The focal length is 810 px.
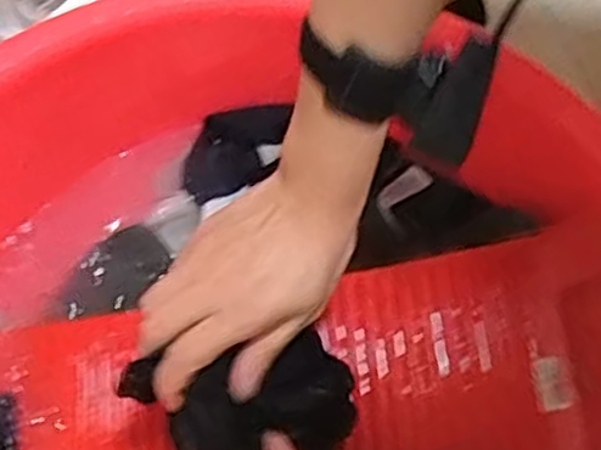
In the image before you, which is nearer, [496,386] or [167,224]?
[496,386]

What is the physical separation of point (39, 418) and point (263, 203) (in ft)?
0.90

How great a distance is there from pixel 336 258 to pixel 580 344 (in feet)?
0.53

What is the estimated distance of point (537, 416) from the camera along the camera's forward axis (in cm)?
48.4

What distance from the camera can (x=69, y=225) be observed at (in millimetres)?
662

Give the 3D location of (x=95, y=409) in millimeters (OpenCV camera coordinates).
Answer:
(-148, 132, 586)

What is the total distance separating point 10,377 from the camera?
61.3 centimetres

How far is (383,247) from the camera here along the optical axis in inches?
24.28

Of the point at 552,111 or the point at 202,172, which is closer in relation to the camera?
the point at 552,111

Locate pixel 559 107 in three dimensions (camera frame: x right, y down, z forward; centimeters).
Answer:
(16.4, -7.5, 51.7)

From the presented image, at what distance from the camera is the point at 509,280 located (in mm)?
516

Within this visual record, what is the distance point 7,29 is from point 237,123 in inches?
9.15

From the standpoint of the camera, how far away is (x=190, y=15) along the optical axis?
1.877 feet

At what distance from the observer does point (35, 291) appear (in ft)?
2.13

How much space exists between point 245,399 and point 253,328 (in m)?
0.04

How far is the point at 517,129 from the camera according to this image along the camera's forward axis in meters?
0.52

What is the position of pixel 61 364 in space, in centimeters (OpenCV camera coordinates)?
(-17.9, 10.4, 60.6)

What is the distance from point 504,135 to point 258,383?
0.22 m

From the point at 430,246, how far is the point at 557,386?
0.15 m

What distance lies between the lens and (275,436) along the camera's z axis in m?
0.43
